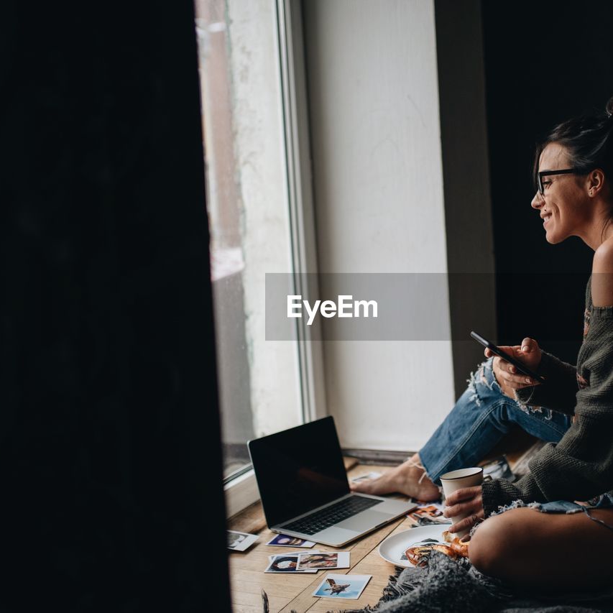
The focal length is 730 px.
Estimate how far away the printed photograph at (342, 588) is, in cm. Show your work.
Edges: (313, 595), (371, 576)
Physical size ≈ 14.2 cm
Size in pixels = √((371 - 313)² + (595 - 576)²) = 61 px
Distance = focal length · physical size / size in pixels = 730 · 14.2 / 61 = 169.9 cm
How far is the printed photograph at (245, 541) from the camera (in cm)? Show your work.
Edges: (227, 533), (258, 539)
Physical size ≈ 8.7 cm
Size in pixels = √((258 - 227)² + (539 - 533)²) = 32 px
Distance = focal length · physical size / size in pixels = 730 · 8.7 / 32 = 198.5 cm
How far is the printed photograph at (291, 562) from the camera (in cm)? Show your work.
Edges: (264, 570), (317, 570)
Physical size ≈ 13.3 cm
Size in pixels = 317 - 264 = 53 px
Distance = focal length · physical size / size in pixels = 730 · 13.3 / 53 = 183.2 cm
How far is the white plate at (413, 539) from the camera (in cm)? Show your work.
Edges: (379, 555), (449, 525)
Physical size ≈ 19.2 cm
Size in pixels = √((449 - 379)² + (555 - 525)²) = 76 px
Distance = focal length · physical size / size in pixels = 730 · 19.2 / 76 = 184.4 cm
